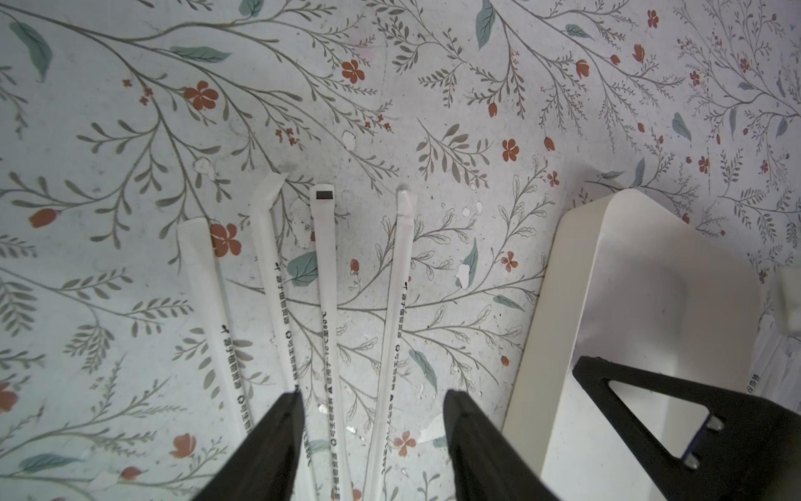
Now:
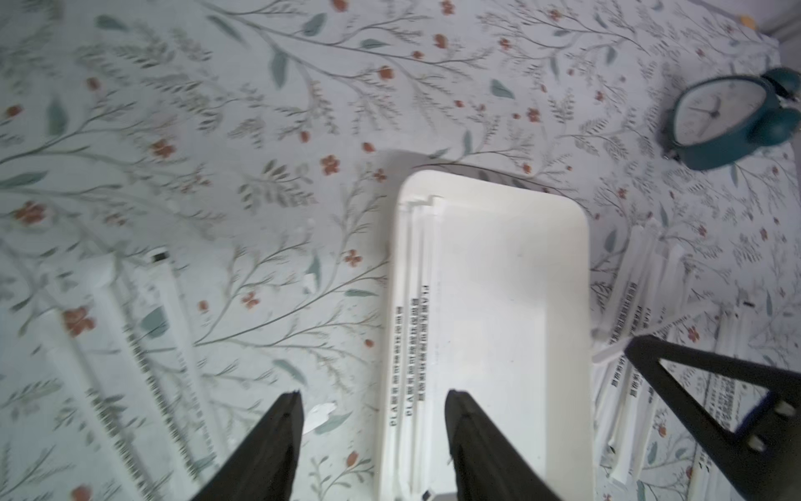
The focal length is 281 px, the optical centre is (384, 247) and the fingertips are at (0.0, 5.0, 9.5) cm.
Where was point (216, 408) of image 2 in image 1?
[343, 387]
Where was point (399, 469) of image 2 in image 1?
out of view
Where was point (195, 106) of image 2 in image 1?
[395, 35]
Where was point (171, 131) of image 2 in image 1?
[365, 55]
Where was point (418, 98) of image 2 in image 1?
[605, 107]
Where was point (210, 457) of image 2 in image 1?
[328, 442]
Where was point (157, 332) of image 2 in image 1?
[302, 281]
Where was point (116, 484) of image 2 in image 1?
[223, 443]
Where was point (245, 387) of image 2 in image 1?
[377, 372]
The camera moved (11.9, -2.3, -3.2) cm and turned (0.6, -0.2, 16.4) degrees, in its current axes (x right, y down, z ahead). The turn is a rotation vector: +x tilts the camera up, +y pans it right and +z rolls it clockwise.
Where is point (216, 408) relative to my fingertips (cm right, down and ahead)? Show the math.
Same point in image 1: (343, 387)
Lens distortion: small
With the camera's turn undone = (343, 387) rotated by (-0.6, 0.2, -16.4) degrees = (386, 396)
Shift in x = 386 - 216 = 170 px
Pixels from centre = 386 - 384 = 2 px
Depth = (focal length * move right - pixels from centre * move ahead) / shift = (281 * 11.9 - 2 * (-3.2)) / 170 = (3343.9 - (-6.4)) / 170 = 3350.3 / 170 = 19.7 cm
Right of the camera: about -11.8 cm
Down from the camera: about 10.6 cm
From the fingertips = (right, down, depth) - fingertips = (-11.8, 10.6, 19.7) - (0.0, 5.0, 9.5) = (-11.8, 5.6, 10.2) cm
Between the fingers? no
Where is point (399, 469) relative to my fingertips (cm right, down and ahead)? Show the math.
Same point in image 1: out of view, so can't triangulate
Depth: about 21.4 cm
Right of the camera: about 1.2 cm
Down from the camera: about 15.8 cm
From the fingertips = (right, down, depth) - fingertips = (1.2, 15.8, 21.4) - (0.0, 5.0, 9.5) = (1.2, 10.8, 11.9) cm
Between the fingers? no
